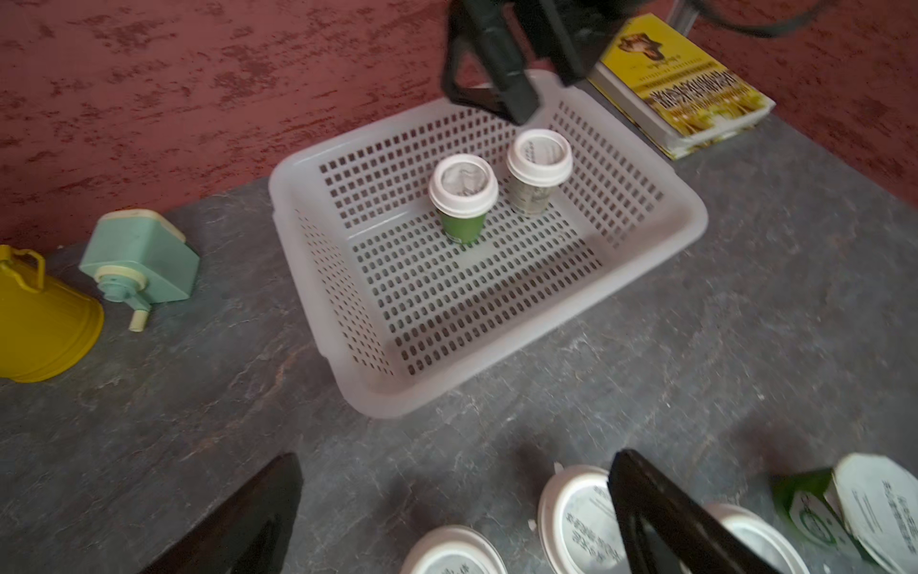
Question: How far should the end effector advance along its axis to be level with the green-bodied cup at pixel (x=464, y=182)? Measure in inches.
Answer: 11.5 inches along the approach axis.

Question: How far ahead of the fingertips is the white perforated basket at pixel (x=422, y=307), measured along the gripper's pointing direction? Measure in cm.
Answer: 24.4 centimetres from the fingertips.

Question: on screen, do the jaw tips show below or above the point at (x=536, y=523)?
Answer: In the image, the jaw tips are above the point at (x=536, y=523).

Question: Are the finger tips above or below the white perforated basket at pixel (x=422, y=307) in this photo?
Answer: The finger tips appear below the white perforated basket at pixel (x=422, y=307) in the photo.

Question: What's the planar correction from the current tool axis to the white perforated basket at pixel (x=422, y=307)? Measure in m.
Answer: Shift 0.037 metres left and 0.094 metres down.

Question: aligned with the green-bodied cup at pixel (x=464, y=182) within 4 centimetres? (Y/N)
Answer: Y

